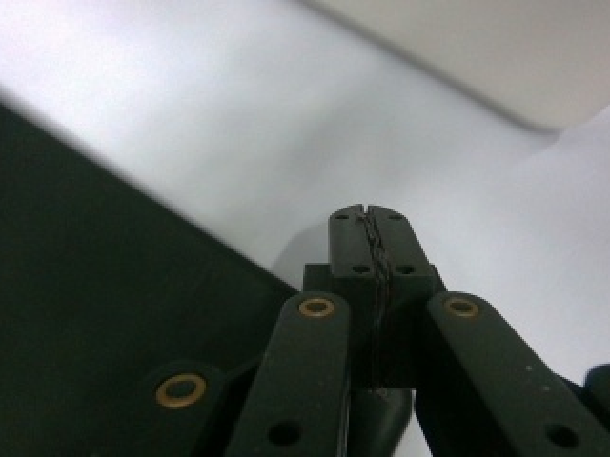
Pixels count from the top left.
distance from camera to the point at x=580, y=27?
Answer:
about 11.1 cm
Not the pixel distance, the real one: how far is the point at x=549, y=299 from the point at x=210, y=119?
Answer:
about 11.6 cm
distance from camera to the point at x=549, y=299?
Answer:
about 11.7 cm
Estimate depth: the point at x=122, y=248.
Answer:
about 9.7 cm
